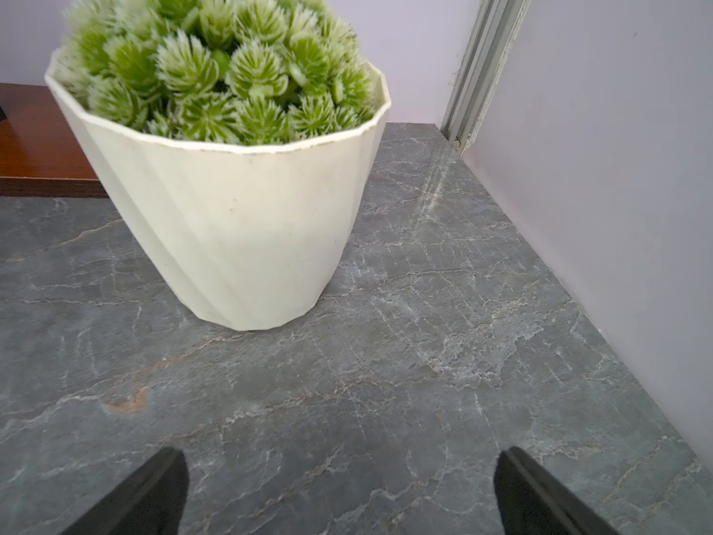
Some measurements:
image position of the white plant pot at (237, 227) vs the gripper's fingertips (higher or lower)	Higher.
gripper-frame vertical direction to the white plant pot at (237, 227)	Up.
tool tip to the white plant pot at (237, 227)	8.5 cm.
